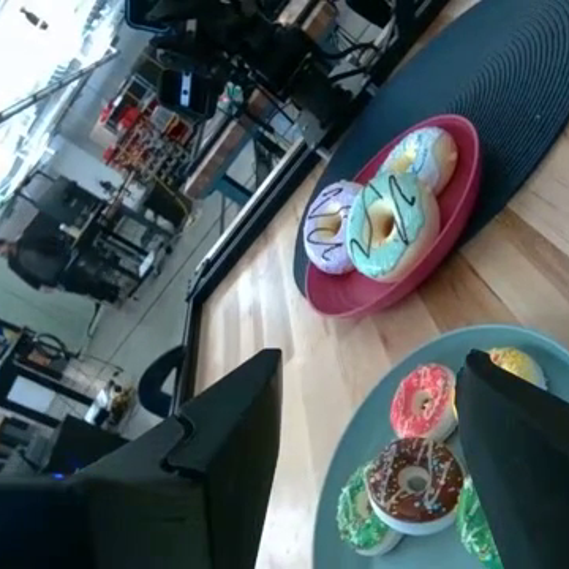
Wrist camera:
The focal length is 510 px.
If you compare the pink donut at [424, 418] and the pale lilac-iced donut at [324, 222], the one nearest the gripper jaws is the pink donut.
The green donut at [473, 528] is positioned to the gripper's right.
Along the gripper's pointing direction, the green donut at [473, 528] lies ahead of the fingertips by 8 cm.
In the gripper frame, the vertical correction needed to align with the green donut at [473, 528] is 12 cm down.
